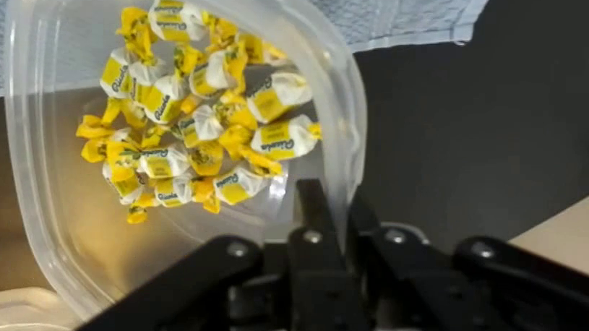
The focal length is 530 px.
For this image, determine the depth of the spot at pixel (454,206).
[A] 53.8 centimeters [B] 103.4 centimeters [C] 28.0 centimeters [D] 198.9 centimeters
A
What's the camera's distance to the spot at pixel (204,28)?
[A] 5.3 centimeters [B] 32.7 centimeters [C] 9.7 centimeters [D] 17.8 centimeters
D
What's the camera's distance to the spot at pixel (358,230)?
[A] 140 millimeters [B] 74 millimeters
A
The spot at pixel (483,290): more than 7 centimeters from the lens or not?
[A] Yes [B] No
A
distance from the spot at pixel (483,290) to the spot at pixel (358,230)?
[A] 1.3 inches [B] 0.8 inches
A
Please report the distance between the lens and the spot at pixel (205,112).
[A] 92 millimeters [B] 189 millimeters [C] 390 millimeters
B
